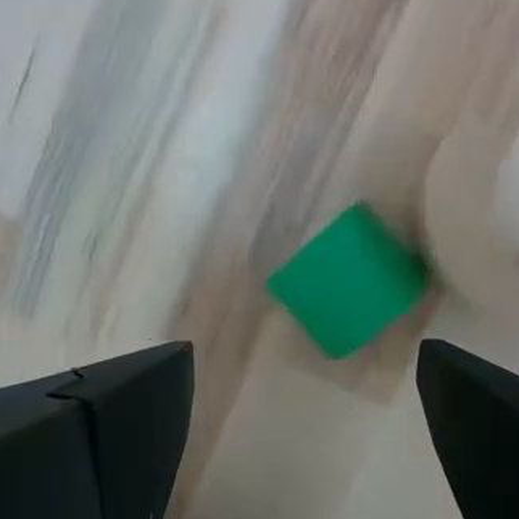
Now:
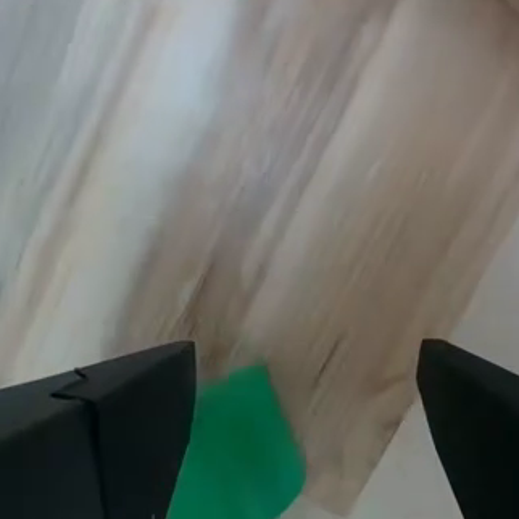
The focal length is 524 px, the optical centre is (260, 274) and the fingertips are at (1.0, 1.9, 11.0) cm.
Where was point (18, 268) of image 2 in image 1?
[113, 222]
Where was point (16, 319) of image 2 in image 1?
[111, 264]
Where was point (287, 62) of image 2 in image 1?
[324, 49]
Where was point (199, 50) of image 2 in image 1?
[254, 46]
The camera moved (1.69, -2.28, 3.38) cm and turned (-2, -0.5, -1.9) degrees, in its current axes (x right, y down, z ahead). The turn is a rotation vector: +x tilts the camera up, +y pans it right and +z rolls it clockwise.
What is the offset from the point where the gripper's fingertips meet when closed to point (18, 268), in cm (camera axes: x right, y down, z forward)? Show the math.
Match in image 1: (113, 222)
Lens distortion: small
Without the rotation = (113, 222) rotated by (2, 0.5, 1.9) degrees = (119, 199)
Shift in x = 119 − 18 = 101 px
Pixels from centre = 119 − 260 = -141 px
Depth = (focal length × move right − pixels from centre × move ahead) ÷ shift = (524 × 1.69 − (-141) × 3.38) ÷ 101 = (885.56 − (-476.58)) ÷ 101 = 1362.14 ÷ 101 = 13.5 cm
Right of the camera = (x − centre x) × depth ÷ focal length = (18 − 260) × 13.5 ÷ 524 = -6.2 cm
Down from the camera = (y − centre y) × depth ÷ focal length = (268 − 274) × 13.5 ÷ 524 = -0.2 cm
Offset = (right, down, depth) − fingertips = (-6.2, -0.2, 13.5) − (1.0, 1.9, 11.0) = (-7.2, -2.1, 2.5) cm
Between the fingers? no
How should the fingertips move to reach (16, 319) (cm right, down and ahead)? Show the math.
Match in image 1: (111, 264)
Lens distortion: small
Without the rotation = (111, 264) rotated by (2, 0.5, 1.9) degrees = (116, 241)
Shift in x = 116 − 16 = 100 px
Pixels from centre = 116 − 260 = -144 px
Depth = (focal length × move right − pixels from centre × move ahead) ÷ shift = (524 × 1.69 − (-144) × 3.38) ÷ 100 = (885.56 − (-486.72)) ÷ 100 = 1372.28 ÷ 100 = 13.7 cm
Right of the camera = (x − centre x) × depth ÷ focal length = (16 − 260) × 13.7 ÷ 524 = -6.4 cm
Down from the camera = (y − centre y) × depth ÷ focal length = (319 − 274) × 13.7 ÷ 524 = 1.2 cm
Offset = (right, down, depth) − fingertips = (-6.4, 1.2, 13.7) − (1.0, 1.9, 11.0) = (-7.4, -0.7, 2.7) cm
Between the fingers? no
